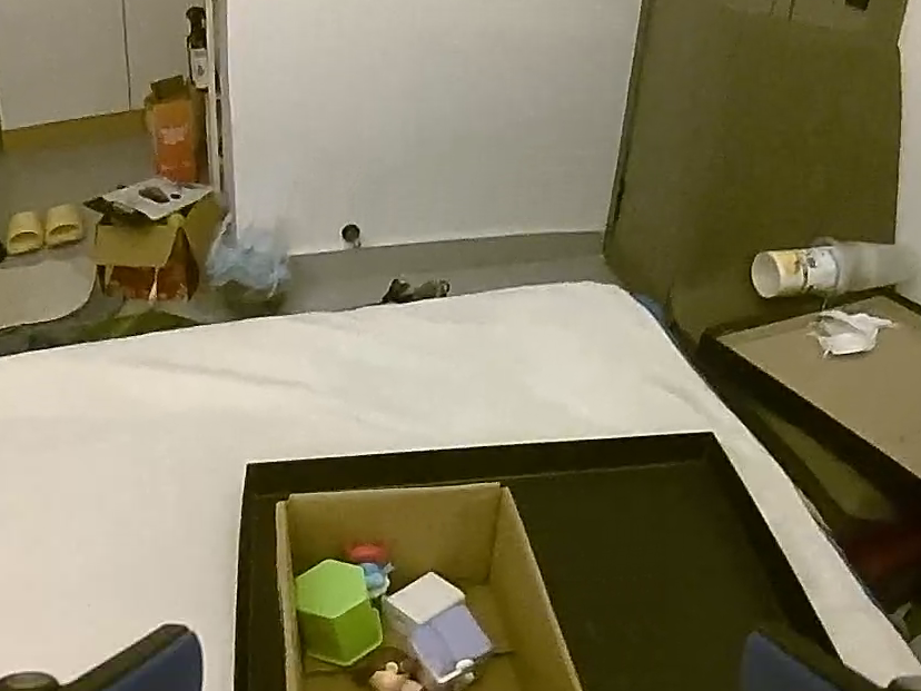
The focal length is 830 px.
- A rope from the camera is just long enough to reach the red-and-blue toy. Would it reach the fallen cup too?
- no
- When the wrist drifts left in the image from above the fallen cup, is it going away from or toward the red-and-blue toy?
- toward
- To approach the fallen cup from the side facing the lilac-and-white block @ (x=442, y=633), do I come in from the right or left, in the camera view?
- left
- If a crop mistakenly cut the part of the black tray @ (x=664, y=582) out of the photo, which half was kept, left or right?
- left
